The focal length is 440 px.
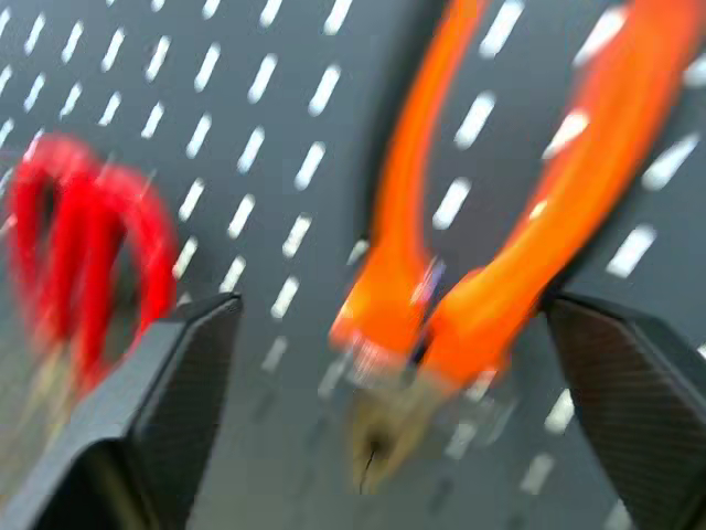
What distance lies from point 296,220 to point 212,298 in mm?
51

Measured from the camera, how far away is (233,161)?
5.55 inches

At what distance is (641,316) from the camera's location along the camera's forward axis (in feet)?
0.25

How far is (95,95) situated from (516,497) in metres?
0.19

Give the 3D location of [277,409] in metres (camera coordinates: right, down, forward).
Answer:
(-0.024, 0.049, 0.147)

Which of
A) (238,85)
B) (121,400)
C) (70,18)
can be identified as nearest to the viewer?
(121,400)

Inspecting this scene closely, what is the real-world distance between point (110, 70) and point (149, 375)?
0.14 meters

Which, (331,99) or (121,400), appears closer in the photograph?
(121,400)

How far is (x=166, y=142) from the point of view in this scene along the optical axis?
0.15m

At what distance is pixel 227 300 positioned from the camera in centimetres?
9.0

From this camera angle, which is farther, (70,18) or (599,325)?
(70,18)

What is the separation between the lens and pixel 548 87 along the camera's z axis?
0.11 meters

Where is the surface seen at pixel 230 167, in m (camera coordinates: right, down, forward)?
(-0.038, -0.032, 0.142)

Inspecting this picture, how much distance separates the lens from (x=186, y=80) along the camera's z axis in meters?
0.14

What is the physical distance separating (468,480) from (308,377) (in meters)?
0.06

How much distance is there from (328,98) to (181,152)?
0.183ft

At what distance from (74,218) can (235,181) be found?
5.4 centimetres

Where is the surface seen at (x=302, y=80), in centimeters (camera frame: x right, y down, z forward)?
(-1.3, -5.5, 12.9)

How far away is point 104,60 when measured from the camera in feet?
0.51

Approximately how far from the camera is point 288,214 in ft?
0.45

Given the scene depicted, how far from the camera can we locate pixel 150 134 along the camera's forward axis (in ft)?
0.50

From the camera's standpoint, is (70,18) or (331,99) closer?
(331,99)

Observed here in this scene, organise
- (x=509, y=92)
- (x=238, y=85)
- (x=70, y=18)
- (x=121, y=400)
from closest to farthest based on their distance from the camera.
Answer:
1. (x=121, y=400)
2. (x=509, y=92)
3. (x=238, y=85)
4. (x=70, y=18)
